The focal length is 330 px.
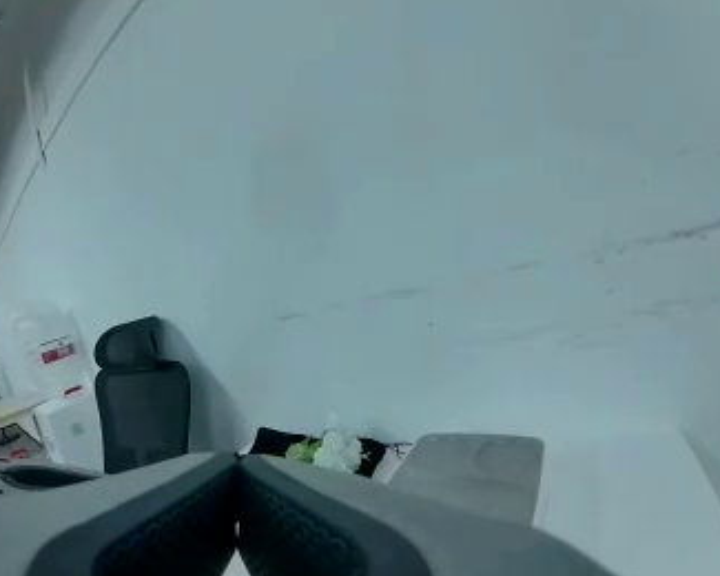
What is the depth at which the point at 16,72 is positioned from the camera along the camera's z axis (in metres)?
1.118

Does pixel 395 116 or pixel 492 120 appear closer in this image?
pixel 492 120

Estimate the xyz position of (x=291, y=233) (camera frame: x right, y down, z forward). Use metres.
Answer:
(-0.139, -0.114, 0.688)

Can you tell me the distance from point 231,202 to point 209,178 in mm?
97

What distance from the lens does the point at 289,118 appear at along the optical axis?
0.638 m

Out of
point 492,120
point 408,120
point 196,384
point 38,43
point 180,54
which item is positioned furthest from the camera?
point 38,43

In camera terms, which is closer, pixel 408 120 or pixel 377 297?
pixel 408 120

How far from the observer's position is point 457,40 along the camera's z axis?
0.506 meters

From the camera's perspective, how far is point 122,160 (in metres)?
0.863

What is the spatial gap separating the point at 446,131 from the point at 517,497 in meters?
0.523

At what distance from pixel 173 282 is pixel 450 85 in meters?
0.825

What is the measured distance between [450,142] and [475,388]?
1.355 ft

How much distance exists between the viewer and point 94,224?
993 millimetres

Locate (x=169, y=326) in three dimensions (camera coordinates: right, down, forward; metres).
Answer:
(-0.572, 0.120, 0.903)

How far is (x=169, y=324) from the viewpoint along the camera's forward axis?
2.954 feet

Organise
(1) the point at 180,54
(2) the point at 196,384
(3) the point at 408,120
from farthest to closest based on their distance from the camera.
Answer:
1. (2) the point at 196,384
2. (1) the point at 180,54
3. (3) the point at 408,120

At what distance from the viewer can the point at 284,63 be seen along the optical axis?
0.616 meters

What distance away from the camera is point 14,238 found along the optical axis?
147.1 centimetres

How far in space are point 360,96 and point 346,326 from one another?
1.429 ft

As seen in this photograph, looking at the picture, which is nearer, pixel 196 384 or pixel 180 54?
pixel 180 54

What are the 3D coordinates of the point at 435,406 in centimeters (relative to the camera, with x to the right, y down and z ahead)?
(14.7, 21.8, 63.3)

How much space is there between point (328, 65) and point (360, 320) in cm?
49.5

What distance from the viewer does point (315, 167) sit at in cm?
64.1
